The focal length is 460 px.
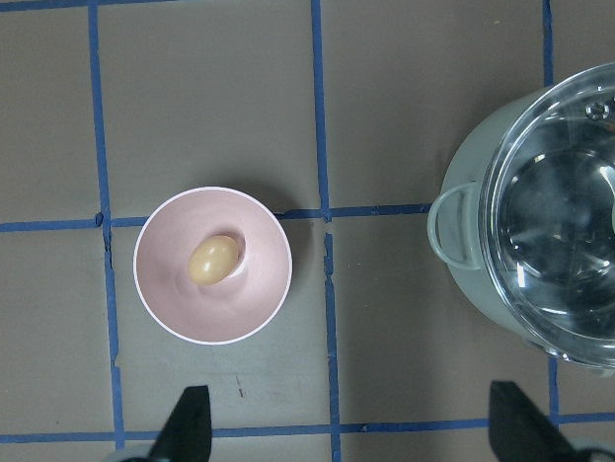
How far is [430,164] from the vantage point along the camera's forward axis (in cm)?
48.8

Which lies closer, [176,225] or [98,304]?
[176,225]

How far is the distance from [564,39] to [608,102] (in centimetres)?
12.9

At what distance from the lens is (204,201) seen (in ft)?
1.472

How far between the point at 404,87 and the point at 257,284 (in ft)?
0.855

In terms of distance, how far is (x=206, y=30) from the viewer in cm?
48.7

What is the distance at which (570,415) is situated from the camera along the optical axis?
494 mm

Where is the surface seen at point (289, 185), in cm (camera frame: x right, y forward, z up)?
(-1.9, 49.3, 4.9)

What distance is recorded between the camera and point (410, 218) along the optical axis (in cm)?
49.0

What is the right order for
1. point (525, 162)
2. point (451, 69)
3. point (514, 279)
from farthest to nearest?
1. point (451, 69)
2. point (525, 162)
3. point (514, 279)

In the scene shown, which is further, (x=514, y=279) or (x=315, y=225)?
(x=315, y=225)

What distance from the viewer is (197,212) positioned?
18.44 inches

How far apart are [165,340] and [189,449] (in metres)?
0.404

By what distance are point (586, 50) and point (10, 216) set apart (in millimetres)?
643

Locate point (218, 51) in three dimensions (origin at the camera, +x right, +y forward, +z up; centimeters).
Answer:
(-9.4, 48.8, 19.1)

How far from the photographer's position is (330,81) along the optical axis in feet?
1.596

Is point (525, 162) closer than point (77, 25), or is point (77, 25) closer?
point (525, 162)

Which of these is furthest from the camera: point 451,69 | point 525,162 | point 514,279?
point 451,69

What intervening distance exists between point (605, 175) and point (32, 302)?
61.1cm

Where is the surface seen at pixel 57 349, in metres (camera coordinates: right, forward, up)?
(-0.275, 0.505, -0.131)

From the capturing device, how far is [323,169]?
19.32 inches

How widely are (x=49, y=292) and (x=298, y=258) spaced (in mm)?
275

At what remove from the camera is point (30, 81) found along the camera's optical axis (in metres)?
0.494
